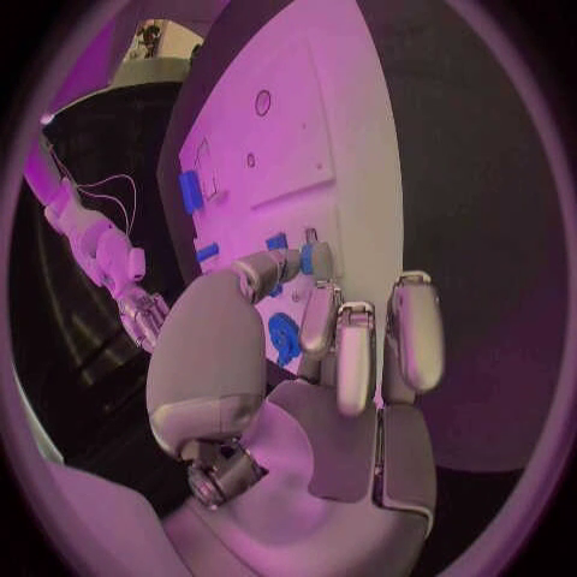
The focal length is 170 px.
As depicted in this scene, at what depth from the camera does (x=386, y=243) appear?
0.113 meters

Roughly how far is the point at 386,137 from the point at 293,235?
0.352 feet

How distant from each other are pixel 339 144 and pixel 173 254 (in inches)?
27.47

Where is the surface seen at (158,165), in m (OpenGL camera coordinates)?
(-0.493, 0.369, -0.415)

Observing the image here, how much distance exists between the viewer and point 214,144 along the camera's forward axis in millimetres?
175

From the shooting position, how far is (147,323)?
217 mm

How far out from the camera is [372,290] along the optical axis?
0.133m

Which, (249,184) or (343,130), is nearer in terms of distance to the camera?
(343,130)

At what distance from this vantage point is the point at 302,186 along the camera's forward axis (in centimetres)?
13.1

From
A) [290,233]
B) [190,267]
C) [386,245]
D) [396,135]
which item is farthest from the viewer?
[190,267]

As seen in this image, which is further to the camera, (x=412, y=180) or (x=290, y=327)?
(x=290, y=327)

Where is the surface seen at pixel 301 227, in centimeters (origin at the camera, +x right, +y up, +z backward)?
(1.1, 4.7, -14.9)

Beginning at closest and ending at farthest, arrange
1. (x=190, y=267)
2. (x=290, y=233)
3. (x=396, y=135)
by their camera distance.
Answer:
(x=396, y=135)
(x=290, y=233)
(x=190, y=267)

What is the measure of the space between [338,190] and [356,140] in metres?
0.036

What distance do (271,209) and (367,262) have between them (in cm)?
10.9

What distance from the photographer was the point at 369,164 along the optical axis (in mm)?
98

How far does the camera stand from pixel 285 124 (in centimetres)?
11.7

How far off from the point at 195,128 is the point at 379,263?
0.334 metres

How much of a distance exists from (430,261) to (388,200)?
0.050 m

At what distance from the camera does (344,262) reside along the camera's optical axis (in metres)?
0.141

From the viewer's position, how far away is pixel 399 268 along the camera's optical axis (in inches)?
4.42

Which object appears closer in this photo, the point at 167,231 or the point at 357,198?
the point at 357,198

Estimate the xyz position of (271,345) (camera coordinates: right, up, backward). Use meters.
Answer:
(-0.034, -0.082, -0.283)
